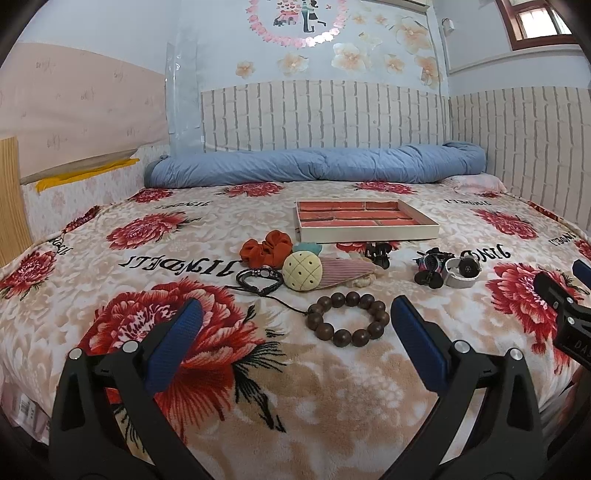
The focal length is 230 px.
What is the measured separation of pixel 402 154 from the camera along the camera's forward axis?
1076mm

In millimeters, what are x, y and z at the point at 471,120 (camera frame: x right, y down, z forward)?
(1169, -758, 1031)

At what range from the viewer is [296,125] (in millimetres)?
1365

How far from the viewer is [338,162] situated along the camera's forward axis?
3.476 ft

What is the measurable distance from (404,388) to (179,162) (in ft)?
4.287

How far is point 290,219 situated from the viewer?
1.929 ft

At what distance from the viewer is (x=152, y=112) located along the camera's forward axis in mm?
1059

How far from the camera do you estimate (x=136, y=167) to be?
0.988 metres

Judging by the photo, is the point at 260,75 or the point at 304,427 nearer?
the point at 304,427

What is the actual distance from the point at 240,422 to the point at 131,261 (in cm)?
40.1

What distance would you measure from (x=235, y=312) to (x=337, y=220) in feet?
1.250

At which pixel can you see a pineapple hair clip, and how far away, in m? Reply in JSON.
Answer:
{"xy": [304, 271], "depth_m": 0.304}

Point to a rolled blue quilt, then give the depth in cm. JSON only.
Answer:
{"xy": [314, 166], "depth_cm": 105.6}

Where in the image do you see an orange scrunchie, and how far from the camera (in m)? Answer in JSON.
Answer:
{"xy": [265, 248], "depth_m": 0.394}

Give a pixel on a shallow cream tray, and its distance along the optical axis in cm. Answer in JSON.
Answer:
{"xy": [369, 233], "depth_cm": 45.2}

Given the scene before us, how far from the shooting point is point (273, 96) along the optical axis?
1.287m

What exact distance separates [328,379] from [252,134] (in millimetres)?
1486

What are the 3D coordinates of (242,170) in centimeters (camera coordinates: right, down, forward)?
(-25.6, -31.5, 106.0)

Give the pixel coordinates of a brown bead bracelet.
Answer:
[348,318]

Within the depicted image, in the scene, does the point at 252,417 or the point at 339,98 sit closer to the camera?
the point at 252,417

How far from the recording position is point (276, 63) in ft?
3.891

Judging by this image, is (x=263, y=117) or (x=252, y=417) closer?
(x=252, y=417)

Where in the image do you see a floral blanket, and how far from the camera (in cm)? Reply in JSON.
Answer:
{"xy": [222, 369], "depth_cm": 18.1}
